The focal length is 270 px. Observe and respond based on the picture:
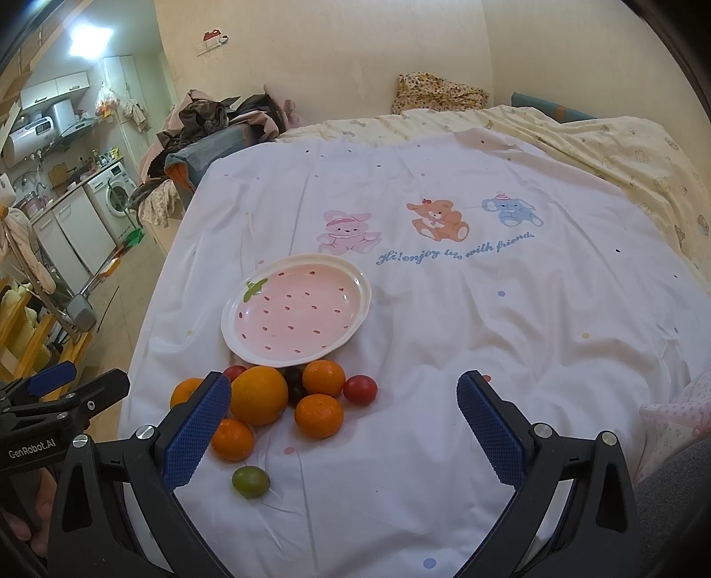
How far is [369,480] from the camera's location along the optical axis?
7.22 inches

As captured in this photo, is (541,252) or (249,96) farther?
(249,96)

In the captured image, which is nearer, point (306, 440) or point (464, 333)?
point (306, 440)

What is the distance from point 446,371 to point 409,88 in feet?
5.457

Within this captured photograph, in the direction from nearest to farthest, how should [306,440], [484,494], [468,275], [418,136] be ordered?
[484,494] < [306,440] < [468,275] < [418,136]

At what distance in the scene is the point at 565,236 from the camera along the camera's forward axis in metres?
0.352

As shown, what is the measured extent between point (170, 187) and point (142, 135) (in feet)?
8.744

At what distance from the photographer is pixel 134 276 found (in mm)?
1566

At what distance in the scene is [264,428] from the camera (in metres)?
0.243

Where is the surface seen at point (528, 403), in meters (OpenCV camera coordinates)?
(0.175, 0.103, 0.203)

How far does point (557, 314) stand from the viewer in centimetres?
26.6

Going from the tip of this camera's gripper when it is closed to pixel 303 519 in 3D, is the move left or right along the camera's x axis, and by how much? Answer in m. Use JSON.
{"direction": "left", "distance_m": 0.035}

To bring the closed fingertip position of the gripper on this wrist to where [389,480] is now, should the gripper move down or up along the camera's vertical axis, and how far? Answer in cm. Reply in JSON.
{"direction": "down", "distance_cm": 11.0}

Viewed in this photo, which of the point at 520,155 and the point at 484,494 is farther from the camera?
the point at 520,155

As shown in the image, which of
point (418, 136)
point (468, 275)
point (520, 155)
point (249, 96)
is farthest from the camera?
point (249, 96)

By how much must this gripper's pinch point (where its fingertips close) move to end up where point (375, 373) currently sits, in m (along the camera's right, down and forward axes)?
(0.031, 0.045, 0.151)

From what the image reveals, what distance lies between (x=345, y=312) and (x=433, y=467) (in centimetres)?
21.8

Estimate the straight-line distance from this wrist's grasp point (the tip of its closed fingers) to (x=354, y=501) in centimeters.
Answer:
13.2

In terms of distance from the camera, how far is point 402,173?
0.618m

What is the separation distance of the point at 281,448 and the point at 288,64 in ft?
6.068

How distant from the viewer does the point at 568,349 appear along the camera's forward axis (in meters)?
0.234

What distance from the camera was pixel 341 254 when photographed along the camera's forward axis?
438mm

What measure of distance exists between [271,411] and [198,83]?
1978 millimetres

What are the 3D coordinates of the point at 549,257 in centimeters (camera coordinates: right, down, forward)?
(31.2, -5.9, 33.0)

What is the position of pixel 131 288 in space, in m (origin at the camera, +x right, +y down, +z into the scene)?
(-1.455, -0.052, 1.457)

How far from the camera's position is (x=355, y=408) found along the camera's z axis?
0.252 meters

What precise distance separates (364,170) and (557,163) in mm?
561
